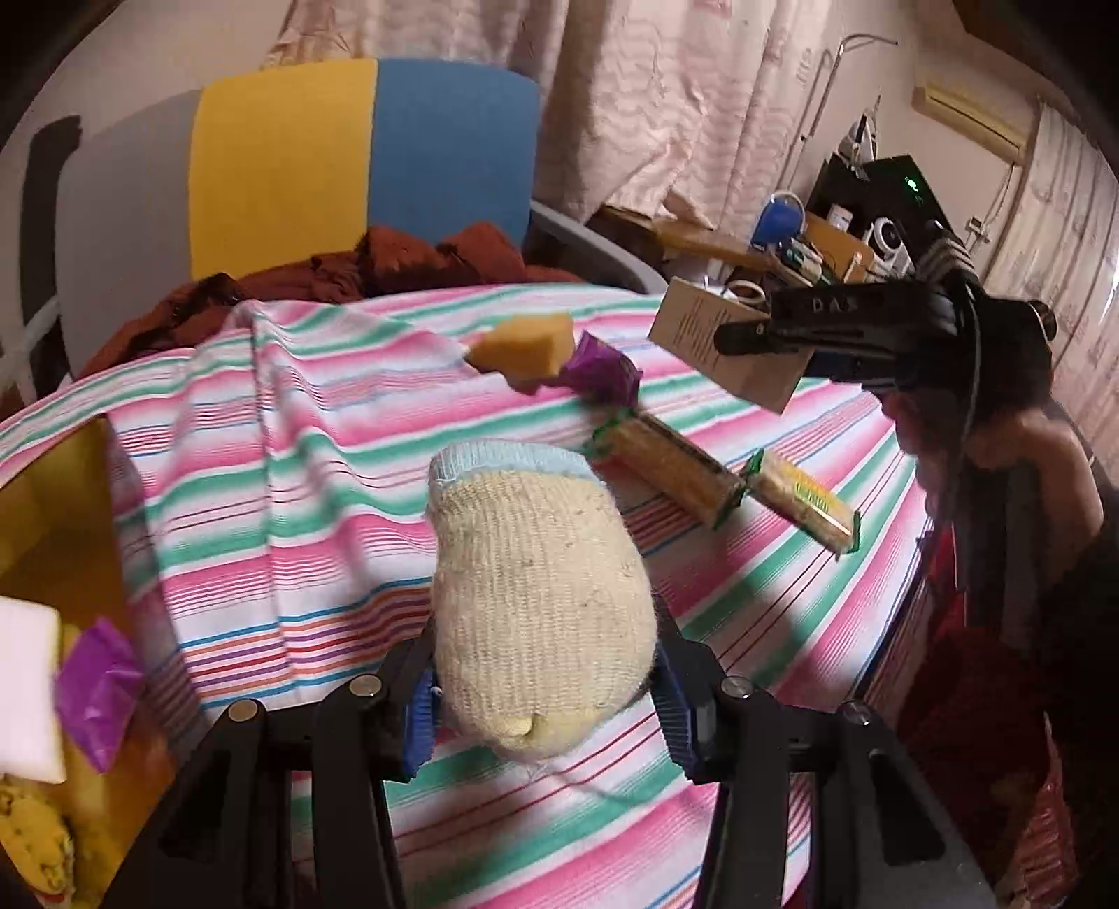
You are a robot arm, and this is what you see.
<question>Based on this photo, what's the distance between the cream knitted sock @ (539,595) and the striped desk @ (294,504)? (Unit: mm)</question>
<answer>173 millimetres</answer>
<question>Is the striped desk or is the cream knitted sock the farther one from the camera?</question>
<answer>the striped desk</answer>
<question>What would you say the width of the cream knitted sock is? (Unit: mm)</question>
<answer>51 millimetres</answer>
